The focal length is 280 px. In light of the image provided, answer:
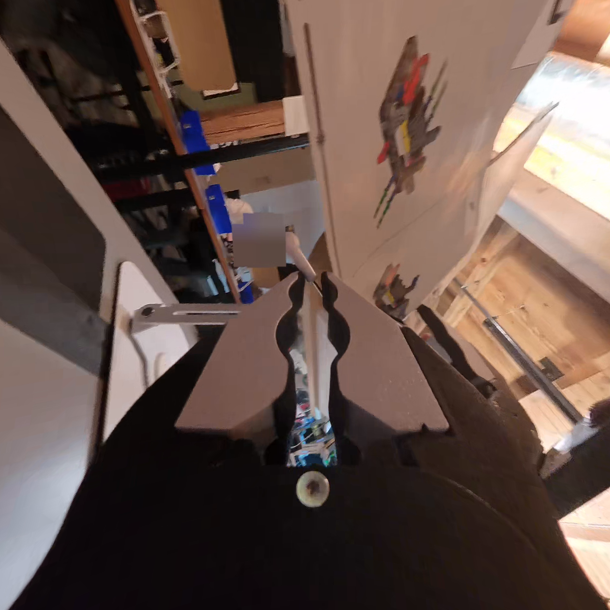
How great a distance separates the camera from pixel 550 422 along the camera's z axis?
8.783 feet

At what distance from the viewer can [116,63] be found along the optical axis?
3.783ft

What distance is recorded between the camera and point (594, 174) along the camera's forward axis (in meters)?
1.511

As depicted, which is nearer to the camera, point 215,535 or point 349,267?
point 215,535

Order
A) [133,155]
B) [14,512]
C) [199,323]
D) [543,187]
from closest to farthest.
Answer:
[14,512] → [199,323] → [133,155] → [543,187]

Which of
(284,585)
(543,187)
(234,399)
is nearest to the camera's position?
(284,585)

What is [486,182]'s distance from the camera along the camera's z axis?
24.9cm

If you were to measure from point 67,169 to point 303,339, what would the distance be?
0.235 m

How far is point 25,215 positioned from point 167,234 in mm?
2152

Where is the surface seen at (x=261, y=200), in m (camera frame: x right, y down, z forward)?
(-0.762, -1.872, 4.917)

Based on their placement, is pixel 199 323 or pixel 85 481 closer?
pixel 85 481

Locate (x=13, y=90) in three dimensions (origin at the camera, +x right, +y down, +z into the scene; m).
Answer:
(-0.196, -0.146, 0.192)

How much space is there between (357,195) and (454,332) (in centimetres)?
19.5

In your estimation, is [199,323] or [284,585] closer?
[284,585]

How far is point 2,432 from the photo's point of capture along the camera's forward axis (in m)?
0.119

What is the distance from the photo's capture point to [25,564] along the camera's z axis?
0.113m

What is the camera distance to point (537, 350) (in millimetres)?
2790

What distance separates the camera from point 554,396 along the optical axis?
2.297m

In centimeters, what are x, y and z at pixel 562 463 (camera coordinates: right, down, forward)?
(17.5, 10.7, 18.3)

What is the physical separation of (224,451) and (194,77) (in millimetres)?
1552

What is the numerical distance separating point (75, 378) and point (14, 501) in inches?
2.64

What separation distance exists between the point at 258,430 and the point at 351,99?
0.124 meters

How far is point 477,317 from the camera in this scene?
133.66 inches
